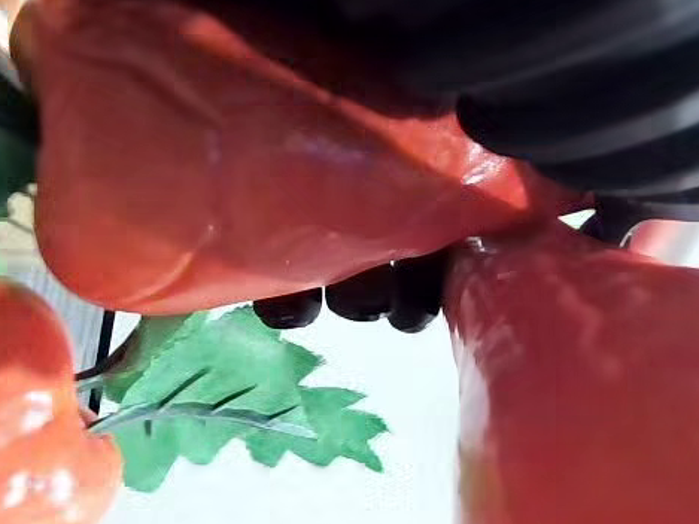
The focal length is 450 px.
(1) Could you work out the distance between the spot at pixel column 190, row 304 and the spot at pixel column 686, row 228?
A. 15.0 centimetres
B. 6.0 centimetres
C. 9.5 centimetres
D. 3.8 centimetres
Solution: C
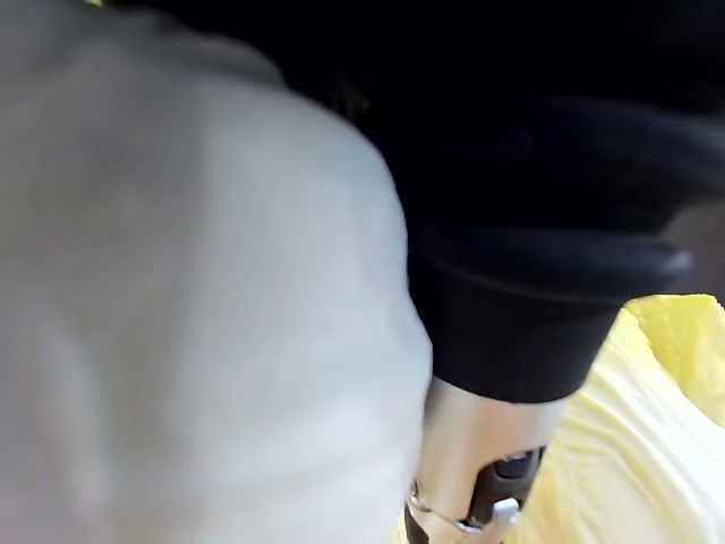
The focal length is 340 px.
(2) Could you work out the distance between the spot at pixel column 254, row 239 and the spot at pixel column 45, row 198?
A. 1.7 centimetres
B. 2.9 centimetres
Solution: B
